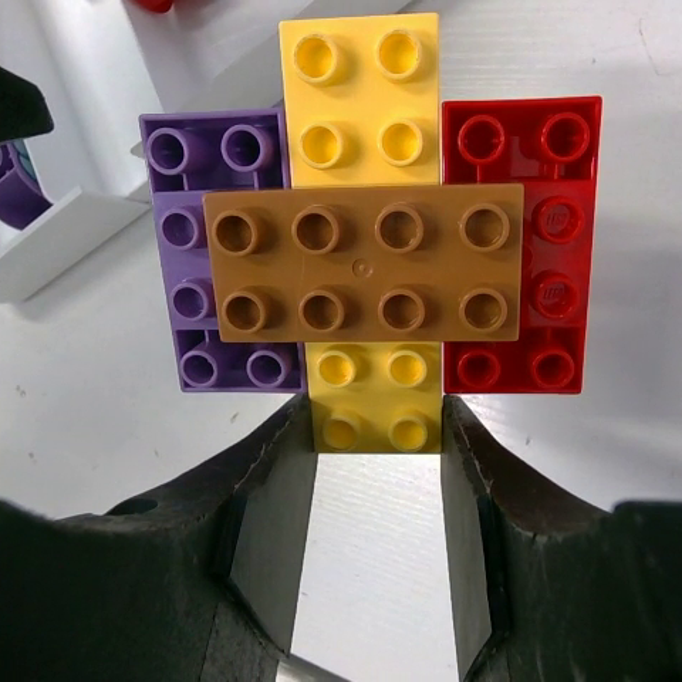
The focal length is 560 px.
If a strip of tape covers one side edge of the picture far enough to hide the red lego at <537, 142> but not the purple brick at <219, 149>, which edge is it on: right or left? right
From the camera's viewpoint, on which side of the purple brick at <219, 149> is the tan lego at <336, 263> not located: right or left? left
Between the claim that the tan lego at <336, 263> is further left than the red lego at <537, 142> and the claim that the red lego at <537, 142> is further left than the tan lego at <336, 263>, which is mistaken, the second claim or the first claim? the second claim
